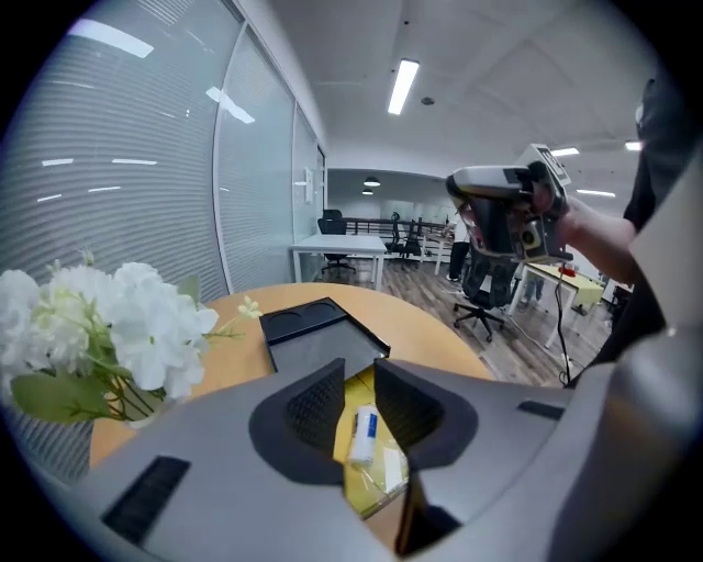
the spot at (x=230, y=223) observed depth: 0.775 m
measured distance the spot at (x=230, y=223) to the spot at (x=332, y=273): 2.420 m
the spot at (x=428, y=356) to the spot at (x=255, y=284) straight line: 1.145 m
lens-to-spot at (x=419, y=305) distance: 2.124 m
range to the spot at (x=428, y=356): 0.376 m
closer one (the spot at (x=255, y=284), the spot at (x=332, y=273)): the spot at (x=255, y=284)
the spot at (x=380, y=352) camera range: 0.309 m
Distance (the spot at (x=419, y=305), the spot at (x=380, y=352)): 2.004 m
